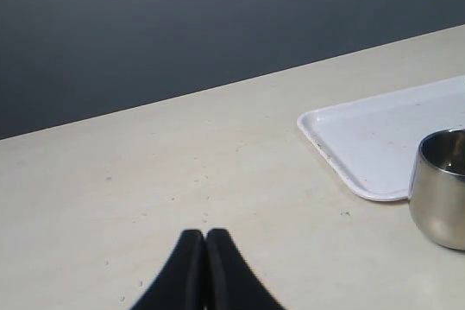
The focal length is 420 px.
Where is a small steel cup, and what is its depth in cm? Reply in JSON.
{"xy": [446, 186], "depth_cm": 32.4}
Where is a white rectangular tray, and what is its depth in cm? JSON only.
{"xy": [382, 137], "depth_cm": 50.6}
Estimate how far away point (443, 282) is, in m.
0.323
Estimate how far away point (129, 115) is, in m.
0.682
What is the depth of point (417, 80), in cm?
62.2
